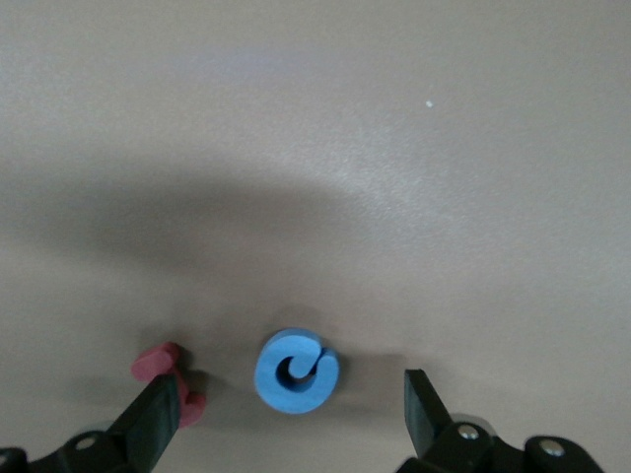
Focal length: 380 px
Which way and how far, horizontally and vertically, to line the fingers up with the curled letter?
Jog 3mm right and 12mm up.
